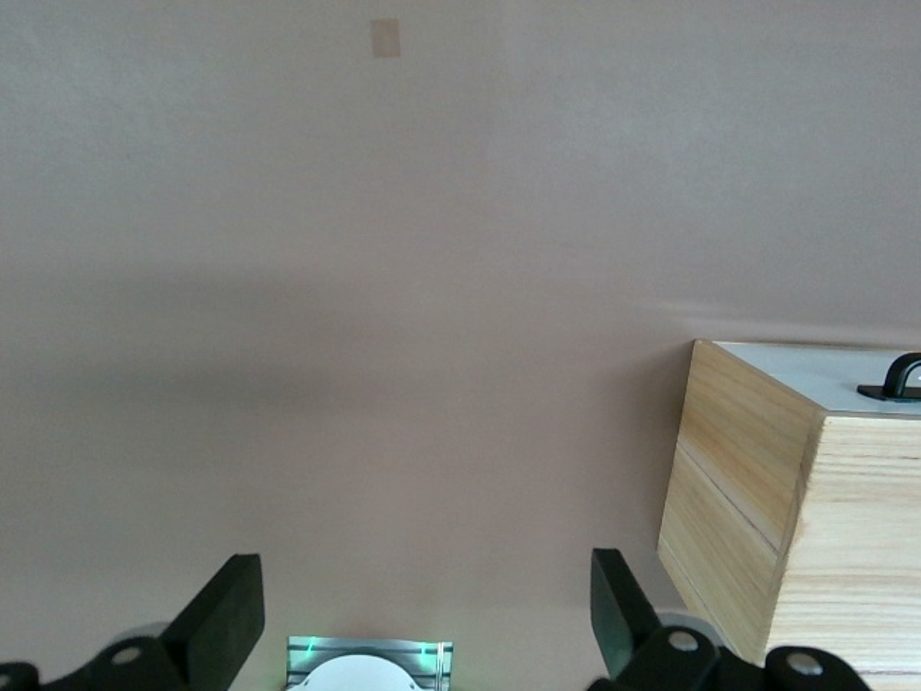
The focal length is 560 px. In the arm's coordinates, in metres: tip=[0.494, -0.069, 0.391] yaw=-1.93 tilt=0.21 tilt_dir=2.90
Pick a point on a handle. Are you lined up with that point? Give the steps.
Handle: pixel (894, 389)
Spot straight below the gripper: (443, 297)
Offset right in the image ~ 0.335 m
Offset up in the image ~ -0.043 m
Image right, in the arm's axes = (cos(yaw), sin(yaw)) = (cos(-1.93), sin(-1.93)) = (-0.352, -0.936)
Image up, in the arm's axes = (-sin(yaw), cos(yaw)) = (0.936, -0.352)
Move = offset right * image right + offset up * image up = 0.335 * (-0.352, -0.936) + (-0.043) * (0.936, -0.352) = (-0.158, -0.298) m
Goal = tip + move = (0.494, -0.069) + (-0.158, -0.298) = (0.336, -0.367) m
Distance to move = sqrt((-0.158)**2 + (-0.298)**2) = 0.337 m
Lined up (within 0.02 m)? 0.337 >= 0.02, so no
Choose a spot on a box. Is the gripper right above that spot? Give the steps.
Box: pixel (792, 533)
Spot straight below the gripper: (443, 297)
Offset right in the image ~ 0.247 m
Offset up in the image ~ -0.136 m
Image right, in the arm's axes = (cos(yaw), sin(yaw)) = (cos(-1.93), sin(-1.93)) = (-0.352, -0.936)
Image up, in the arm's axes = (-sin(yaw), cos(yaw)) = (0.936, -0.352)
Move = offset right * image right + offset up * image up = 0.247 * (-0.352, -0.936) + (-0.136) * (0.936, -0.352) = (-0.214, -0.183) m
Goal = tip + move = (0.494, -0.069) + (-0.214, -0.183) = (0.280, -0.252) m
Distance to move = sqrt((-0.214)**2 + (-0.183)**2) = 0.282 m
Lined up (within 0.02 m)? 0.282 >= 0.02, so no
